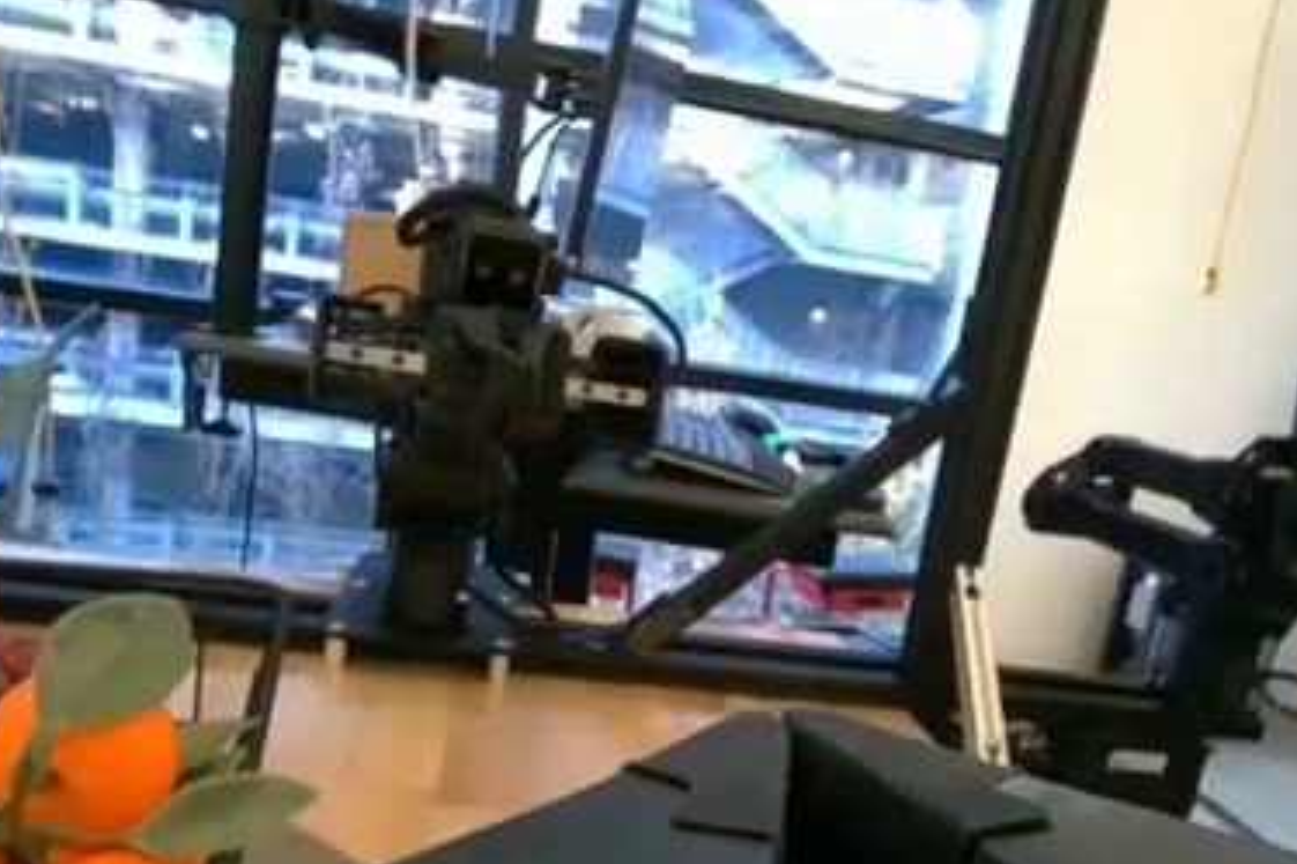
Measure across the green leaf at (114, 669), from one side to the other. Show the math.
Physical size ~ 3.0 cm
Edge pixels: (97, 600), (126, 715)
Apparent size = sqrt((126 - 97)**2 + (715 - 600)**2) = 119 px
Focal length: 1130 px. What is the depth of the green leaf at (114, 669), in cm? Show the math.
Depth = focal length * physical size / apparent size = 1130 * 3.0 / 119 = 28.5 cm
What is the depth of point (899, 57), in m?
2.783
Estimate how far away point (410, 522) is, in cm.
78.2
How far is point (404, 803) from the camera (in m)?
0.555
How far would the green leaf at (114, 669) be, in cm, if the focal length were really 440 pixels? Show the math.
Depth = focal length * physical size / apparent size = 440 * 3.0 / 119 = 11.1 cm
